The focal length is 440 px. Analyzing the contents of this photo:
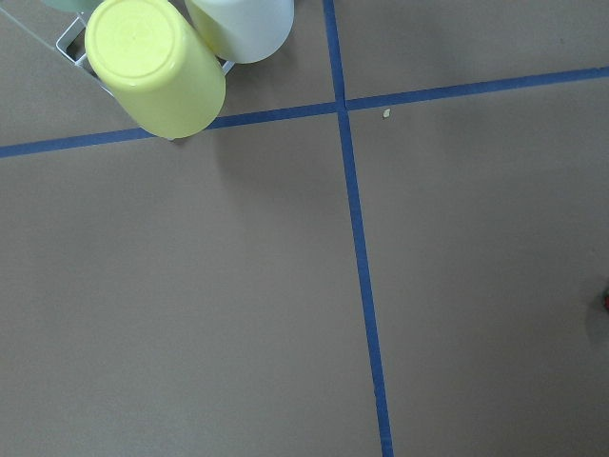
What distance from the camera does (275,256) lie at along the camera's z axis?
0.395 metres

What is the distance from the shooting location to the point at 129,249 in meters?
0.395

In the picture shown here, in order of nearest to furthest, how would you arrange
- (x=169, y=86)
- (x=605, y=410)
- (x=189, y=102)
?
(x=169, y=86) < (x=189, y=102) < (x=605, y=410)

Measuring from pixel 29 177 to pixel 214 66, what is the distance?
0.726ft

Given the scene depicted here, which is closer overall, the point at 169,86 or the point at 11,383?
the point at 169,86

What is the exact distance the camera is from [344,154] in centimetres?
39.6

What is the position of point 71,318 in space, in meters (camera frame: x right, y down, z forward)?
(-0.208, 0.078, 0.395)

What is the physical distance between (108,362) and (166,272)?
96 millimetres

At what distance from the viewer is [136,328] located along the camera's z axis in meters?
0.395

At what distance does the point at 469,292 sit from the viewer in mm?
394

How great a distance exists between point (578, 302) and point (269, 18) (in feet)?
1.149

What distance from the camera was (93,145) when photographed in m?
0.396

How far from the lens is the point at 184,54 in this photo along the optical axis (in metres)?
0.246

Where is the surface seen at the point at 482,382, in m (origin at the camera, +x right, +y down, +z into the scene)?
(0.158, 0.134, 0.393)

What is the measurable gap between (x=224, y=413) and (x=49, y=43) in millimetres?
367

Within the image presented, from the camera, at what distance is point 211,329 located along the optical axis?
15.53 inches

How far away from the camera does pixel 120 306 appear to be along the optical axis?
1.295 ft

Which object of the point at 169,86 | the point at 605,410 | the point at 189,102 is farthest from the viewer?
the point at 605,410

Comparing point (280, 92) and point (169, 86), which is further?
point (280, 92)

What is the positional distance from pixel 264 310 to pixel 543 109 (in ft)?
1.010

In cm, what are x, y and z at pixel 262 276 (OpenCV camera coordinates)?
(-3.8, 4.1, 39.5)
